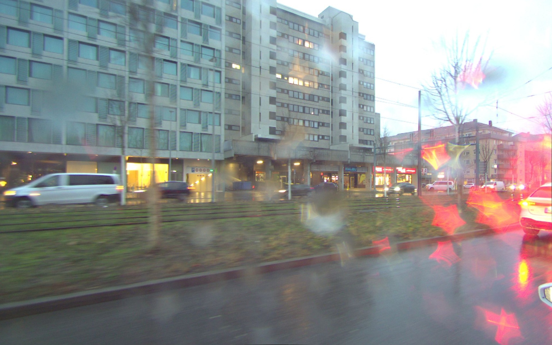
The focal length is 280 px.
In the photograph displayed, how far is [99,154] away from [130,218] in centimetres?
2968

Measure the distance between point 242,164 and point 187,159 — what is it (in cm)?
1294

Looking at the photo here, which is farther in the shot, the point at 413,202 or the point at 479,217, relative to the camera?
the point at 413,202

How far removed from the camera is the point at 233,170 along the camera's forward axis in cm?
5463

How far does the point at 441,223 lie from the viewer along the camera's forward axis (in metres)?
8.25

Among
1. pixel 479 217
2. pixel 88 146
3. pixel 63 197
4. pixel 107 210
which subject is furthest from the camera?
pixel 88 146

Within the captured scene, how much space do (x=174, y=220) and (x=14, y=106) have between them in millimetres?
31011

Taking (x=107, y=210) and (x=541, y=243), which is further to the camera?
(x=107, y=210)

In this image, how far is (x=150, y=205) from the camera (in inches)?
541

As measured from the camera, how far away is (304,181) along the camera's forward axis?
4646cm

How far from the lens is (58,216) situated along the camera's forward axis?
9.06 metres

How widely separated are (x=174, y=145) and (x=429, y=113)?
31.1 m

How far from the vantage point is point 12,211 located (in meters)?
10.5

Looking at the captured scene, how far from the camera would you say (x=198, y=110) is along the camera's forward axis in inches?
1473

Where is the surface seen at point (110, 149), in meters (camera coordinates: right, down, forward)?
(-18.88, -2.75, 31.81)

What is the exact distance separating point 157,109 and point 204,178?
1070 cm

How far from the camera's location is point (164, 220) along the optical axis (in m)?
8.18

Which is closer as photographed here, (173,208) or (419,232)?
(419,232)

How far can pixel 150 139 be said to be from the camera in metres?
34.1

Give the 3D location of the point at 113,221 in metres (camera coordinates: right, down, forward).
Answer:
(-4.66, 1.28, 8.02)

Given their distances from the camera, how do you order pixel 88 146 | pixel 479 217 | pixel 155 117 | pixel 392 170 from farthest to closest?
pixel 392 170, pixel 155 117, pixel 88 146, pixel 479 217

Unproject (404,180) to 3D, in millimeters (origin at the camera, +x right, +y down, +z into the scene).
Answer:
(30519, 1329, 68430)

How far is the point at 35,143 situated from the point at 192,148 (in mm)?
15590
